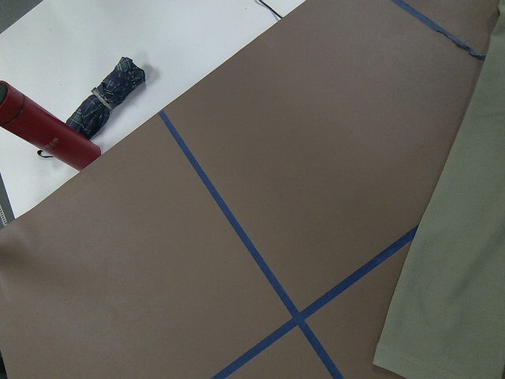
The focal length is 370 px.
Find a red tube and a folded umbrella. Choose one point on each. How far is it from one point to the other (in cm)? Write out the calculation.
Red tube: at (44, 127), depth ≈ 65.7 cm
Folded umbrella: at (107, 99), depth ≈ 78.9 cm
Difference in the image plane ≈ 10.3 cm
Depth difference = 78.9 - 65.7 = 13.2 cm
Straight-line distance = sqrt(difference in the image plane^2 + depth difference^2) = sqrt(10.3^2 + 13.2^2) = 16.7 cm
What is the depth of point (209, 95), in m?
0.60
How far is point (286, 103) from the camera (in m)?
0.56
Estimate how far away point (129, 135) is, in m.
0.62
